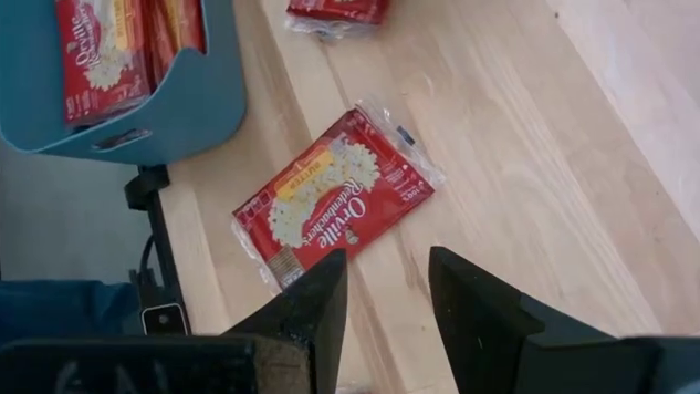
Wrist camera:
**Question:** Measure the straight-line distance from the front-centre bag @ (333, 198) to pixel (202, 104). Use a full sentence.
**Answer:** The distance of the front-centre bag @ (333, 198) from pixel (202, 104) is about 13.7 centimetres.

**Question:** Which of pixel (174, 319) and pixel (672, 293) is at the greater distance from the camera? Use a full sentence.
**Answer:** Comparing how far pixel (174, 319) and pixel (672, 293) are from the camera, the farther is pixel (174, 319).

**Question:** please estimate depth for pixel (492, 31)
Use a full sentence.
**Answer:** The z-distance from the camera to pixel (492, 31) is 30.8 centimetres.

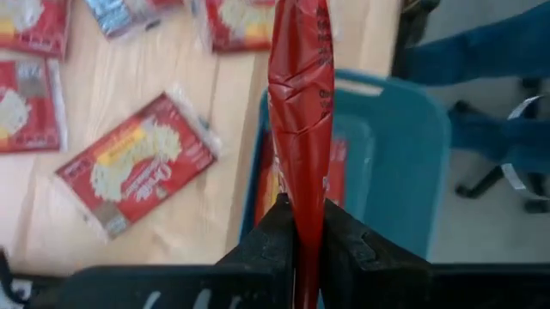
**Question:** Measure the straight-line distance from pixel (115, 124) to the teal basket @ (404, 154). Use a full sentence.
**Answer:** The distance of pixel (115, 124) from the teal basket @ (404, 154) is about 34.6 centimetres.

**Question:** Which of pixel (424, 37) and the red popcorn bag @ (302, 102) is at the greater distance from the camera? Use a full sentence.
**Answer:** Comparing how far pixel (424, 37) and the red popcorn bag @ (302, 102) are from the camera, the farther is pixel (424, 37).

**Question:** please estimate depth for the teal basket @ (404, 154)
Use a full sentence.
**Answer:** The z-distance from the camera to the teal basket @ (404, 154) is 31.8 centimetres.

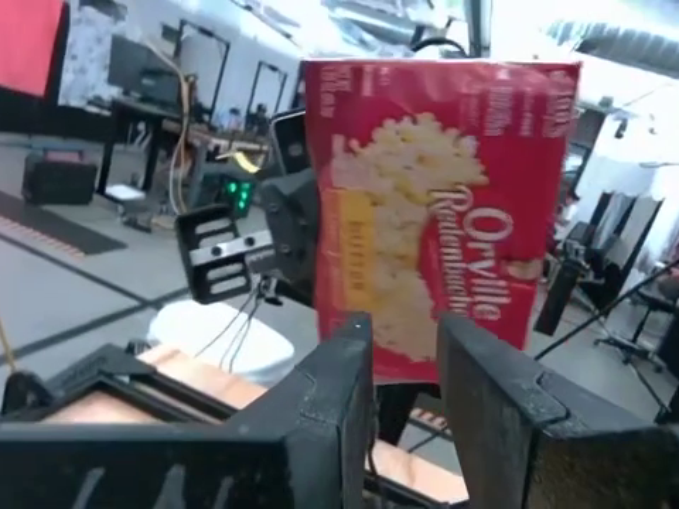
**Question:** Measure the straight-line distance from pixel (473, 458) to the red bag @ (433, 212). Use a full sentence.
**Answer:** The distance of pixel (473, 458) from the red bag @ (433, 212) is about 11.3 centimetres.

**Question:** Which of pixel (676, 310) and pixel (473, 458) is at the greater distance from the camera? Use a full sentence.
**Answer:** Comparing how far pixel (676, 310) and pixel (473, 458) are from the camera, the farther is pixel (676, 310).

**Question:** please estimate depth for the red bag @ (433, 212)
Use a full sentence.
**Answer:** The z-distance from the camera to the red bag @ (433, 212) is 17.9 centimetres.

